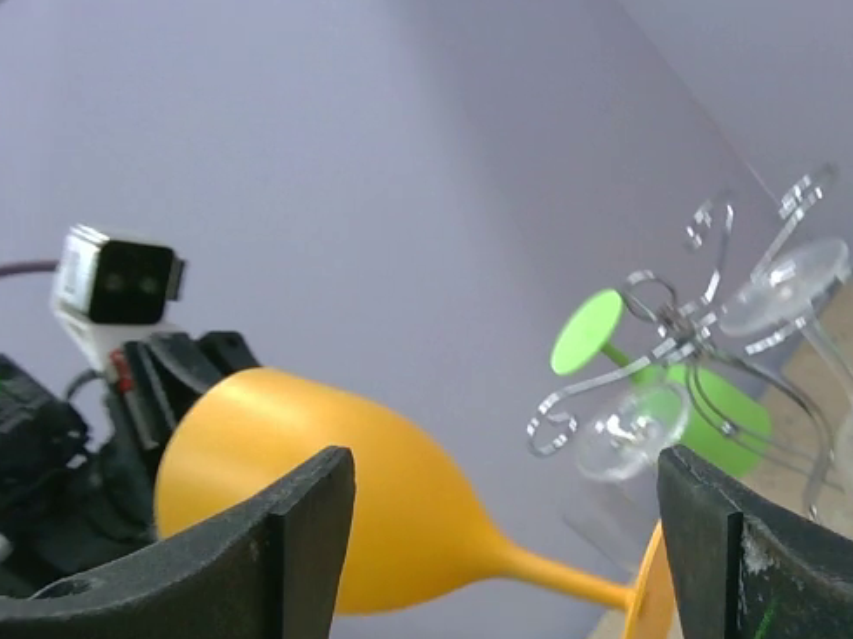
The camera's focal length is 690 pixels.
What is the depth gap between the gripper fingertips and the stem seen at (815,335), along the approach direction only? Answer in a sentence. The forward offset of the stem seen at (815,335) from the gripper's fingertips along the gripper's pointing direction is 15 centimetres.
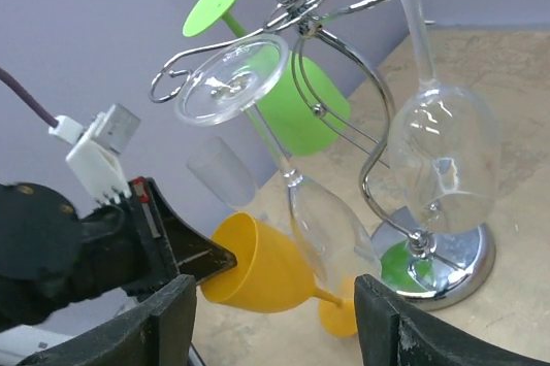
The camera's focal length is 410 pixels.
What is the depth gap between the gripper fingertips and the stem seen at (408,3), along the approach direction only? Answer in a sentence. The forward offset of the stem seen at (408,3) from the gripper's fingertips along the gripper's pointing direction is 14 centimetres.
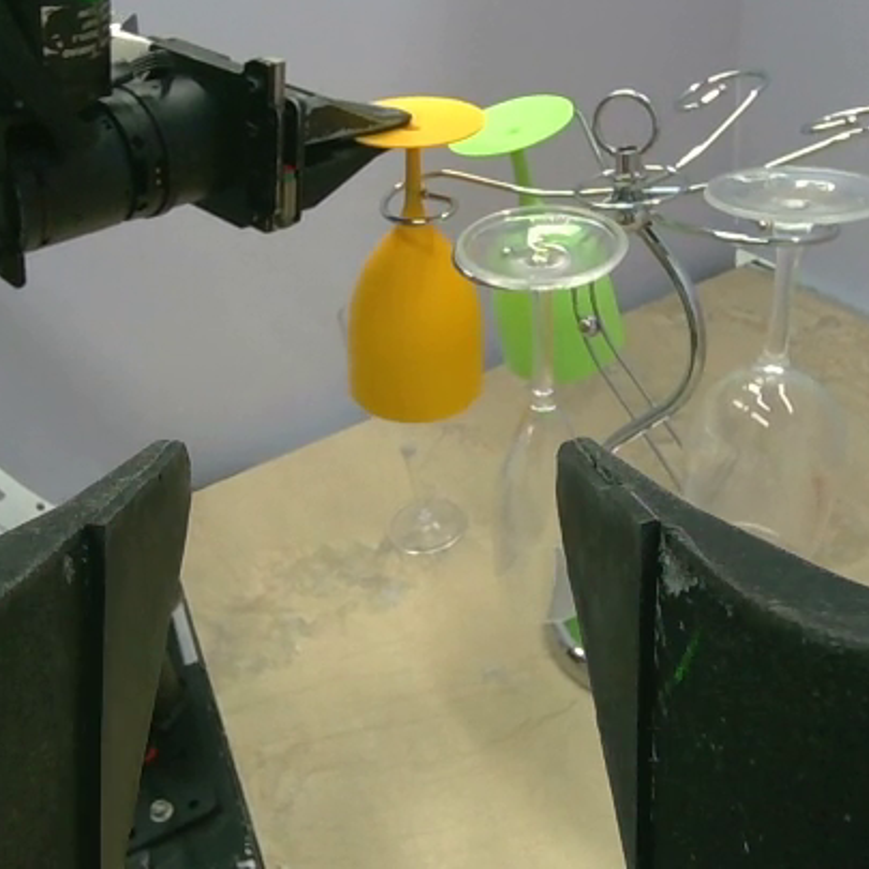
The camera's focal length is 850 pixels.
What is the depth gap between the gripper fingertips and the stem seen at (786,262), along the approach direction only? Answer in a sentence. The forward offset of the stem seen at (786,262) from the gripper's fingertips along the gripper's pointing direction is 16 centimetres.
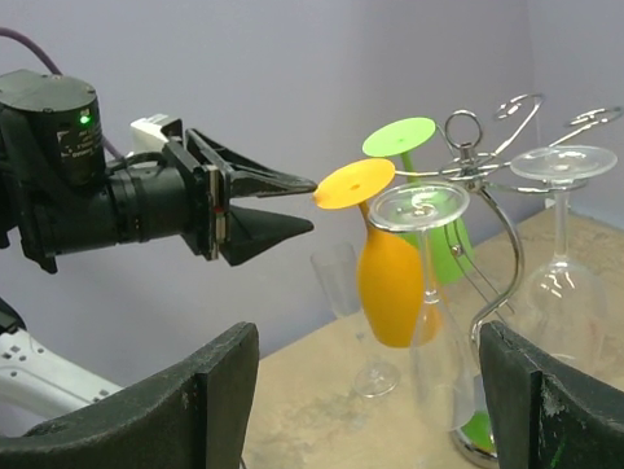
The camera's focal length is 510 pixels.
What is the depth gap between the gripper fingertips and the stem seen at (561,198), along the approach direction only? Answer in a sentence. The forward offset of the stem seen at (561,198) from the gripper's fingertips along the gripper's pointing direction is 17 centimetres.
